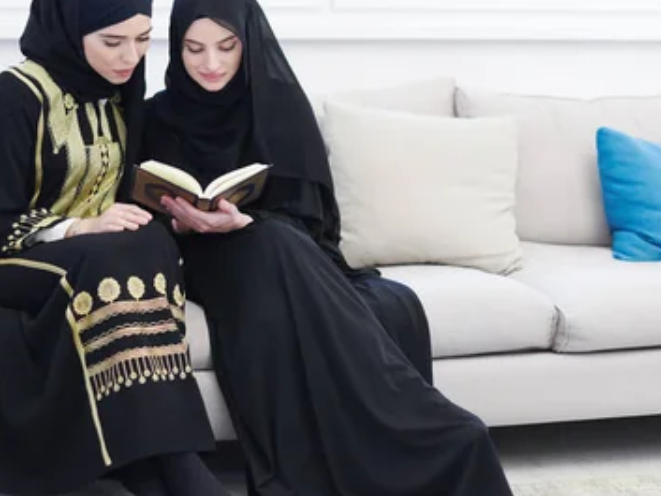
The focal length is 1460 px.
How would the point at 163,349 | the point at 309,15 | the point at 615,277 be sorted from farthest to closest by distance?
the point at 309,15
the point at 615,277
the point at 163,349

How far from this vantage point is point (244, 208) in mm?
3047

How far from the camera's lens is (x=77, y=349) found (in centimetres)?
269

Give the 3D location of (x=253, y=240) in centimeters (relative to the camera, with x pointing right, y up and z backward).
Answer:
(-15, 1, -285)

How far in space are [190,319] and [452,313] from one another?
0.54 m

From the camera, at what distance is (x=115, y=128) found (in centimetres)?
301

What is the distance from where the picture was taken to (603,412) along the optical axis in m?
3.11

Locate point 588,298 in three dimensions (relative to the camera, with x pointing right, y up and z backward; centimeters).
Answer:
(54, -11, -308)

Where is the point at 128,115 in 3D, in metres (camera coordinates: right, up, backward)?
(-0.42, 0.28, -3.03)

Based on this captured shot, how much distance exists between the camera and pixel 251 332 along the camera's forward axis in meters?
2.78

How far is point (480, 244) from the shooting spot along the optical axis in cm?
336

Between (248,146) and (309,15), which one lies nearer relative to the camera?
(248,146)

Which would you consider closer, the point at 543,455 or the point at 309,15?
the point at 543,455

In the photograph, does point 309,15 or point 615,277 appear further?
point 309,15

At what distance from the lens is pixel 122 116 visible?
3042 mm

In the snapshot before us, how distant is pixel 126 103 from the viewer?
3.03 metres

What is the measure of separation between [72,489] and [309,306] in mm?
557

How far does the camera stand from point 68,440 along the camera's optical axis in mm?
2730

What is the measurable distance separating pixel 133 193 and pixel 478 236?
0.94 metres

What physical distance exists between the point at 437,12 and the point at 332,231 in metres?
1.10

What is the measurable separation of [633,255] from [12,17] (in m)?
1.66

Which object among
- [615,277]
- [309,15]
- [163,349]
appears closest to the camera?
[163,349]

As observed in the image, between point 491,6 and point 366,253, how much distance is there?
1.09 meters
